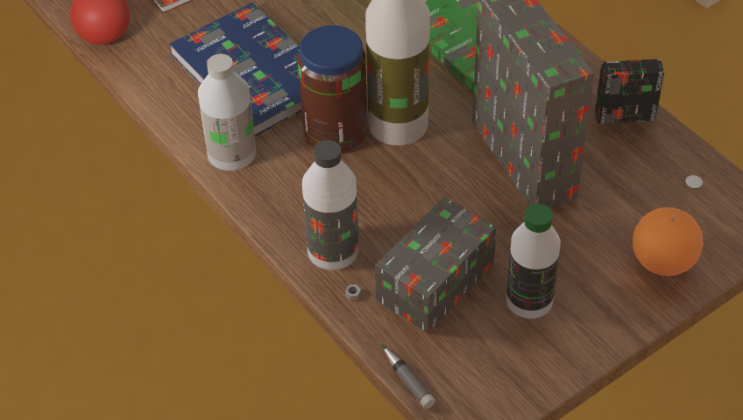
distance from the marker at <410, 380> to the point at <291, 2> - 2 ft
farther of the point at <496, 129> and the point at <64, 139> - the point at <64, 139>
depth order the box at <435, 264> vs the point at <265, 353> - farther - the point at <265, 353>
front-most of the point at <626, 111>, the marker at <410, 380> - the marker at <410, 380>
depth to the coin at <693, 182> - 6 ft
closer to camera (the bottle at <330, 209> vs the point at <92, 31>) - the bottle at <330, 209>
